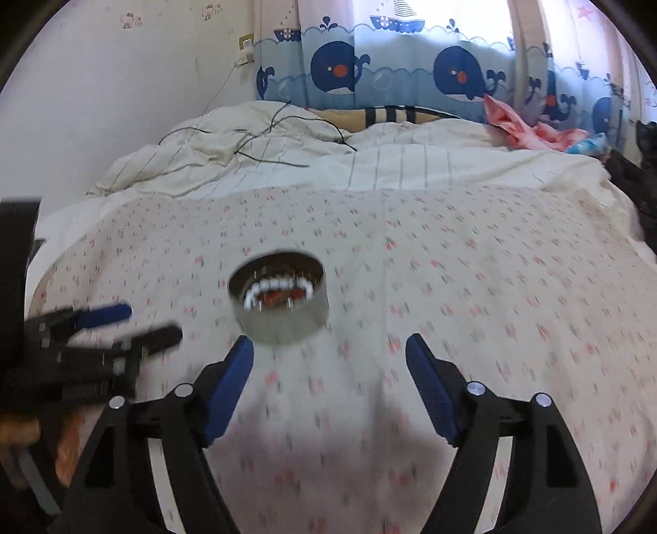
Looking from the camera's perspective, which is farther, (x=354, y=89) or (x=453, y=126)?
(x=354, y=89)

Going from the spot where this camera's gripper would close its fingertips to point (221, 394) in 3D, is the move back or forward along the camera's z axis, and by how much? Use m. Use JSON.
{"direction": "back", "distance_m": 0.055}

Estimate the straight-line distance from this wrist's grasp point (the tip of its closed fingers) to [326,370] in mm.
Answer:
80

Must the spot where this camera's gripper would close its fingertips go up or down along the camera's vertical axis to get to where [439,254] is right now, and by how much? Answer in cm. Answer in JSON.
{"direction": "up", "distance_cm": 6.2}

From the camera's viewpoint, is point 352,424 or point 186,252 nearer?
point 352,424

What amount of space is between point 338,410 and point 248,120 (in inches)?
36.11

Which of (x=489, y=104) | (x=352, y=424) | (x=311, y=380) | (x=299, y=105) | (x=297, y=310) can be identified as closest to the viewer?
(x=352, y=424)

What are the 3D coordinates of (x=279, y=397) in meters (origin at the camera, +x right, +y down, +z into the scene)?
(-0.040, 0.097, 0.182)

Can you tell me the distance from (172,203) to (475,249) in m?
0.65

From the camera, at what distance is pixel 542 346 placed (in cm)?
16.5

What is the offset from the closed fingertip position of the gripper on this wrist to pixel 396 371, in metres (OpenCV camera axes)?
(0.050, 0.037, 0.052)

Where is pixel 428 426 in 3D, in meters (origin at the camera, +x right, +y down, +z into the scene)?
(0.067, 0.102, 0.140)

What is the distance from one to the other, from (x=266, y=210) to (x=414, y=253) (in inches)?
10.55

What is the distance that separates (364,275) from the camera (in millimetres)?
283

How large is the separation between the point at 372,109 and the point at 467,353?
2.949ft

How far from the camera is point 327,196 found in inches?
17.88

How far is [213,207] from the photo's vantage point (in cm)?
49.5

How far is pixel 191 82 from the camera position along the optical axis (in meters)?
0.76

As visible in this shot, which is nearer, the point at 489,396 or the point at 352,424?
the point at 489,396

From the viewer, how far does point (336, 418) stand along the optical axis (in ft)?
0.53

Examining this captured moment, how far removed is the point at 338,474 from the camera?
130 millimetres

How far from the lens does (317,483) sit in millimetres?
126

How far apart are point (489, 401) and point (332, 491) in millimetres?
128

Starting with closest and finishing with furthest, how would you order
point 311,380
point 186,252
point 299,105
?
point 311,380, point 186,252, point 299,105

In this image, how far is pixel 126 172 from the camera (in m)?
0.49

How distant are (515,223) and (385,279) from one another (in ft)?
0.82

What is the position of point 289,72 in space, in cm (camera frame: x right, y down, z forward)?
(-15.9, -79.6, 74.5)
